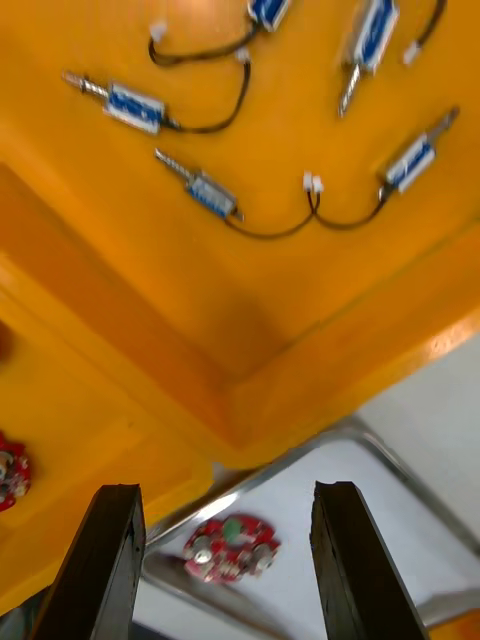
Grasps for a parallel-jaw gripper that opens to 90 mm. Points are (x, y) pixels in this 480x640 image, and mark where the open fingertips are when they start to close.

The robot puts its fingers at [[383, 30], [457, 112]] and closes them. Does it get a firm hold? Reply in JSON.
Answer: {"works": false, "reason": "blocked"}

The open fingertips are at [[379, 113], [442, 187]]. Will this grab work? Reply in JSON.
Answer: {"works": true}

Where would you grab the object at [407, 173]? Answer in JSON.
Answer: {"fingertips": [[380, 141], [423, 182]]}

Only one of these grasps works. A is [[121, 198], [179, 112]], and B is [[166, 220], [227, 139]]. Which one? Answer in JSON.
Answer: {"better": "B", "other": "slips"}

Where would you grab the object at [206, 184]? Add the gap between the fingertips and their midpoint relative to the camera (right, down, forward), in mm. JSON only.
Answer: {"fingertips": [[177, 206], [211, 154]], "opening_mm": 36, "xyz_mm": [-21, -75, 228]}

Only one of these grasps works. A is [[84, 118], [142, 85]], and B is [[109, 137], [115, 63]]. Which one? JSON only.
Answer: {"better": "B", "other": "slips"}

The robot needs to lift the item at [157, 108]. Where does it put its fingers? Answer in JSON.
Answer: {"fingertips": [[129, 145], [146, 71]]}

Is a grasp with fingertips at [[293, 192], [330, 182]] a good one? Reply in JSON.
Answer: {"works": true}

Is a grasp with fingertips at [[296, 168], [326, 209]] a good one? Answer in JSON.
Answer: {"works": false, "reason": "slips"}

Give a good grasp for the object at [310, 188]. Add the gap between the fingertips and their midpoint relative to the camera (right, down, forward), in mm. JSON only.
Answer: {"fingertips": [[286, 193], [338, 184]], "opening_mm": 32, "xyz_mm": [49, -73, 235]}

